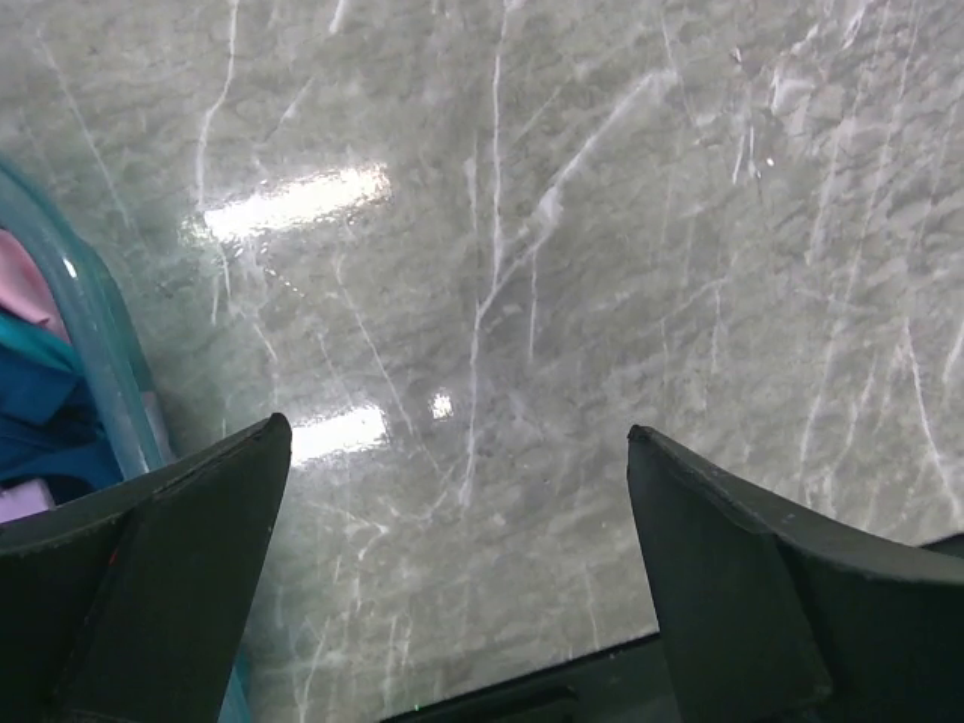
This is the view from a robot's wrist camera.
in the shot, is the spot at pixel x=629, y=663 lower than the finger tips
Yes.
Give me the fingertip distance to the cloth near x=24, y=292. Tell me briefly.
The separation between the fingertips and the cloth near x=24, y=292 measures 218 millimeters.
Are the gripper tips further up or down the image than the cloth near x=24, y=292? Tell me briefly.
In the image, the gripper tips appear further down.
